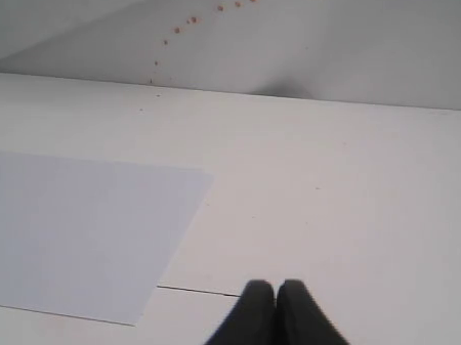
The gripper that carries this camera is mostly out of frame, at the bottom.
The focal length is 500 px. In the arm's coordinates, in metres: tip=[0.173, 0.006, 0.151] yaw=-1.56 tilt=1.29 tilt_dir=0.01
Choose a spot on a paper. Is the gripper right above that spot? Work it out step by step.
Paper: pixel (54, 227)
Spot straight below the gripper: below the picture
Error right in the picture ≈ -0.178 m
Error up in the picture ≈ 0.261 m
Picture right, in the arm's axes = (cos(yaw), sin(yaw)) = (cos(-1.56), sin(-1.56)) = (0.011, -1.000)
Picture up, in the arm's axes = (-sin(yaw), cos(yaw)) = (1.000, 0.011)
Move = error right × picture right + error up × picture up = -0.178 × (0.011, -1.000) + 0.261 × (1.000, 0.011) = (0.259, 0.181) m
Target = tip + move = (0.173, 0.006) + (0.259, 0.181) = (0.432, 0.187) m
Length of the move = √(0.259² + 0.181²) = 0.316 m
Lined up (within 0.02 m)? 0.316 ≥ 0.02, so no
